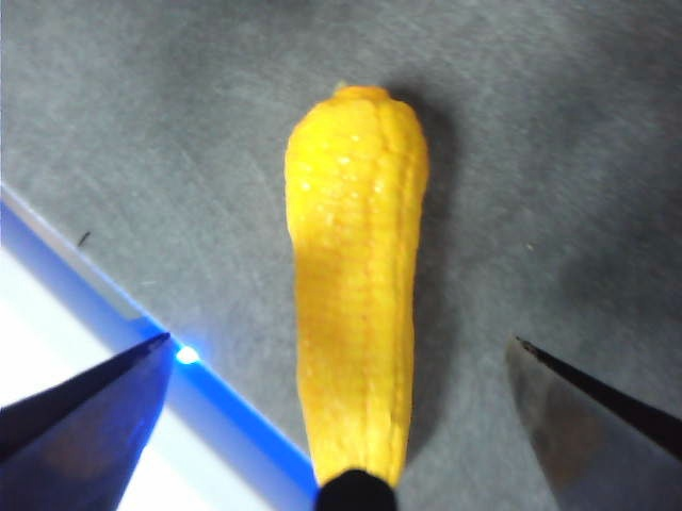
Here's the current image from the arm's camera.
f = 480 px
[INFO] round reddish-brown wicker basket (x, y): No round reddish-brown wicker basket visible
